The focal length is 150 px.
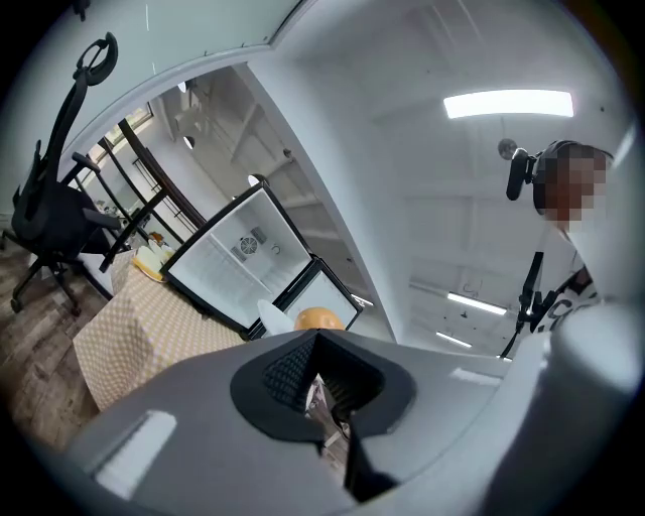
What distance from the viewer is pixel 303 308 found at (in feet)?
2.12

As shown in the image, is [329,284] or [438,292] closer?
[329,284]

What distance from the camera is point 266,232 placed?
2.446ft

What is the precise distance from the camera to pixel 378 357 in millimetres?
68

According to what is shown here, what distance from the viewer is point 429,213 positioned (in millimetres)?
2442

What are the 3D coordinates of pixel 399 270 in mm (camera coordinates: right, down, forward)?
(1842, 317, 3366)

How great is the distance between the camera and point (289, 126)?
1.21 m

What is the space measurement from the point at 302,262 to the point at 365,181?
1901mm

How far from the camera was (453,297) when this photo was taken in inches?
98.35

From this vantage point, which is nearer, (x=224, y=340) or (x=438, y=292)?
(x=224, y=340)

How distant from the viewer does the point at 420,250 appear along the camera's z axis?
318.7cm

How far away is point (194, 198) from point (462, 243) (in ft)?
22.16

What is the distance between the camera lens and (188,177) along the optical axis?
10.910 feet

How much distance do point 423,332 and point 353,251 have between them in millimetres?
5185

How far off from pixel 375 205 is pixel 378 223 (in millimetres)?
314

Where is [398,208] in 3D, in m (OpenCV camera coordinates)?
(1.512, -0.971, 2.736)

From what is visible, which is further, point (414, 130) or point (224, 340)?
point (414, 130)

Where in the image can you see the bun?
(319, 318)
